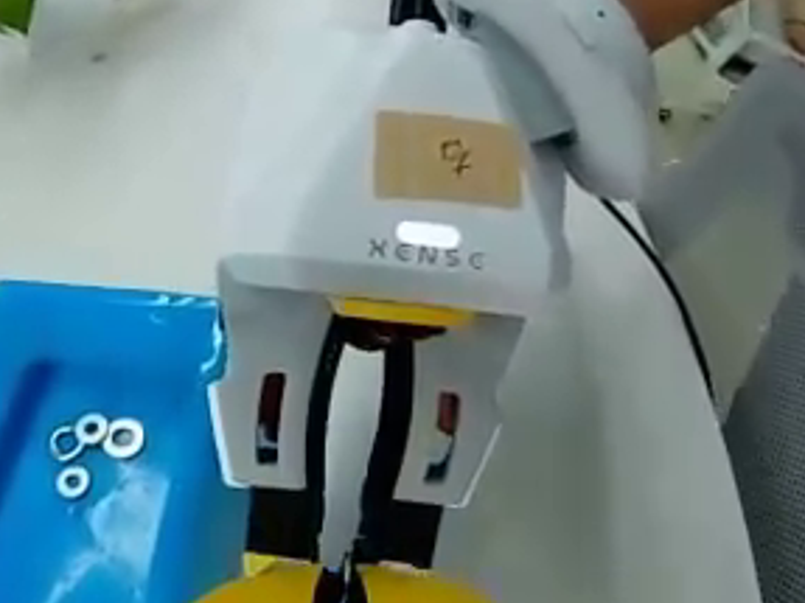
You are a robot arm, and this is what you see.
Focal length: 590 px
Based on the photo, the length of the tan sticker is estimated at 2.5 cm.
